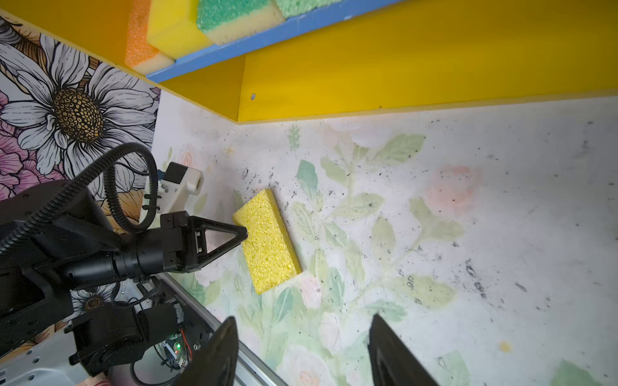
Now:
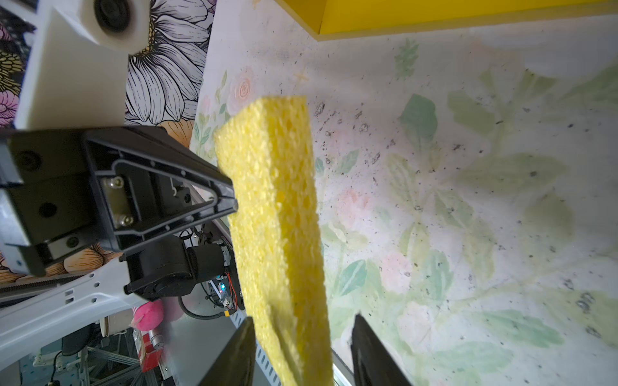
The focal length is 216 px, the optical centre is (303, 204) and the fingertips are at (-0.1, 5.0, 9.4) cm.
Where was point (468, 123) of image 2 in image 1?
[333, 176]
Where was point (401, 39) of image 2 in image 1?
[289, 124]
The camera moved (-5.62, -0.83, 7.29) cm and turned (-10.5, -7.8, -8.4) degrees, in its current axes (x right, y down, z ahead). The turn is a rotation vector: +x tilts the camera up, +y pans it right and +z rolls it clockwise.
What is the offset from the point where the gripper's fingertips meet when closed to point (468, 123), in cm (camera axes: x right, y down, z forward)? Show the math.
Same point in image 1: (333, 176)
Lens distortion: small
With the camera's turn undone = (333, 176) rotated by (10.5, 7.8, 8.4) degrees = (373, 140)
Shift in x = 373 − 468 = -95 px
Pixels from centre = 373 − 303 = 70 px
Depth = (focal length × move right − pixels from centre × move ahead) ÷ shift = (216 × (-5.62) − 70 × 7.29) ÷ (-95) = (-1213.92 − 510.3) ÷ (-95) = -1724.22 ÷ (-95) = 18.1 cm
Right of the camera ≈ 13.9 cm
Down from the camera ≈ -6.4 cm
From the fingertips = (right, down, depth) − fingertips = (13.9, -6.4, 18.1) − (-0.1, 5.0, 9.4) = (14.0, -11.4, 8.7) cm
If I closed now, would that point be between the fingertips? no
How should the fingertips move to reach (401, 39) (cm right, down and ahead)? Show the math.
Same point in image 1: (289, 124)
Lens distortion: small
With the camera's turn undone = (289, 124) rotated by (10.5, 7.8, 8.4) degrees = (335, 76)
Shift in x = 335 − 401 = -66 px
Pixels from centre = 335 − 303 = 32 px
Depth = (focal length × move right − pixels from centre × move ahead) ÷ shift = (216 × (-5.62) − 32 × 7.29) ÷ (-66) = (-1213.92 − 233.28) ÷ (-66) = -1447.2 ÷ (-66) = 21.9 cm
Right of the camera ≈ 10.0 cm
Down from the camera ≈ -15.7 cm
From the fingertips = (right, down, depth) − fingertips = (10.0, -15.7, 21.9) − (-0.1, 5.0, 9.4) = (10.1, -20.7, 12.5) cm
If I closed now, would that point be between the fingertips? no
